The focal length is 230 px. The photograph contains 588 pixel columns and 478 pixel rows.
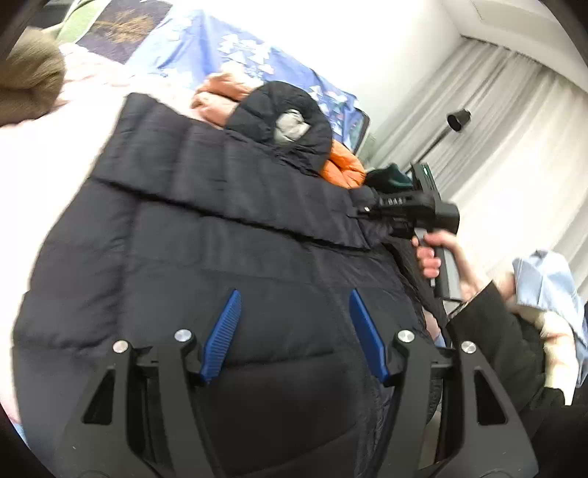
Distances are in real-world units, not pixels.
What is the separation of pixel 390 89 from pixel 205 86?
1620 mm

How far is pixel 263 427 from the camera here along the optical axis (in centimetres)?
8.7

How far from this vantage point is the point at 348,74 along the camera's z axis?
125.0 centimetres

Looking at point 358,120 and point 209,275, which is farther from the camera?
point 358,120

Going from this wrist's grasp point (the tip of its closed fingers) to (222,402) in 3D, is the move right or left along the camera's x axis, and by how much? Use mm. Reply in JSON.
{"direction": "left", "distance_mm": 36}

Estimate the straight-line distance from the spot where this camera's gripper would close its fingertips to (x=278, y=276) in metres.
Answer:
0.052

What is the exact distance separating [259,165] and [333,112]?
1.151m

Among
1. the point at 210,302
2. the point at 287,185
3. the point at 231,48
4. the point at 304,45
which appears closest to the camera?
the point at 210,302

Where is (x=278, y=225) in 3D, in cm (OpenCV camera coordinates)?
(-1.7, -1.0, 23.9)

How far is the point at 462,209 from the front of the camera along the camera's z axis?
3.391ft

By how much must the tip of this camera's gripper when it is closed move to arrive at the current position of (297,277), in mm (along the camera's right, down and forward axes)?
(2, 2, 65)

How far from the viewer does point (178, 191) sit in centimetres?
17.5

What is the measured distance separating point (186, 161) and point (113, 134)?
0.301 feet

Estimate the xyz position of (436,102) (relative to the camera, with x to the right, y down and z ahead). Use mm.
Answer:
(1078, -1009, 1239)

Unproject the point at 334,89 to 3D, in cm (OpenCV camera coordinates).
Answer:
(24.7, -90.5, 118.4)

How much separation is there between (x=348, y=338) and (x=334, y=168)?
1.477ft

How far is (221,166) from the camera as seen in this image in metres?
0.254

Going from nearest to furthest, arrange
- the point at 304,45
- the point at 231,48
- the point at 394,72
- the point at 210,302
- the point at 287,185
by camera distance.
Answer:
the point at 210,302 < the point at 287,185 < the point at 231,48 < the point at 304,45 < the point at 394,72

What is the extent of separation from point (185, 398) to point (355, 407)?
0.143 metres

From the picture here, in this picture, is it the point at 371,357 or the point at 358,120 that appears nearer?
the point at 371,357

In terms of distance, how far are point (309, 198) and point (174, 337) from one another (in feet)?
0.944

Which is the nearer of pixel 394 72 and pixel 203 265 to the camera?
pixel 203 265

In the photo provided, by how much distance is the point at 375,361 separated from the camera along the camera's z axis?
0.231 feet

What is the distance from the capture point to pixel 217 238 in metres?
0.169

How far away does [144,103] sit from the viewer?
0.187 meters

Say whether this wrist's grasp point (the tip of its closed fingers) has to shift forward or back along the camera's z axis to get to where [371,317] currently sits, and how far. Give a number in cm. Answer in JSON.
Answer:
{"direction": "back", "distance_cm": 4.2}

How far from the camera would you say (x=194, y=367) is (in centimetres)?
6.2
